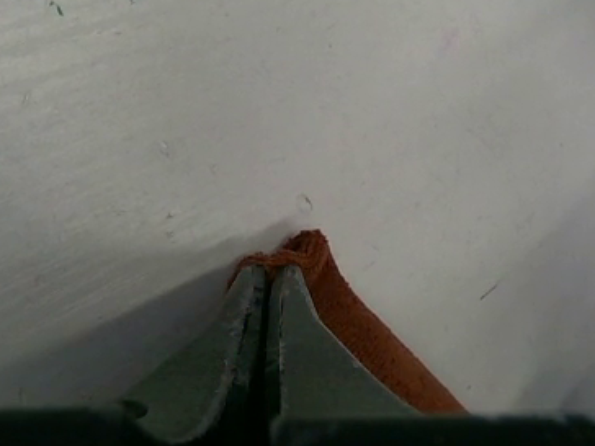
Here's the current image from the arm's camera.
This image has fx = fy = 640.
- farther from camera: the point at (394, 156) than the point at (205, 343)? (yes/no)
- yes
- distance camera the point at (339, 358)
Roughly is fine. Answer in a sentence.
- The distance between the camera and the point at (339, 358) comes out to 4in.
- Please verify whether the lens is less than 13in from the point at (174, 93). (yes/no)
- yes
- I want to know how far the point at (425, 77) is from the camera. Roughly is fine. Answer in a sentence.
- Relative to the camera, the point at (425, 77) sits at a depth of 8in.
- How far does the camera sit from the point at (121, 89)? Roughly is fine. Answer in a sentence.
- The point at (121, 89) has a depth from the camera of 5in.
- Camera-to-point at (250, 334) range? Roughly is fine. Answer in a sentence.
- From the lens, the point at (250, 334) is about 4in away.
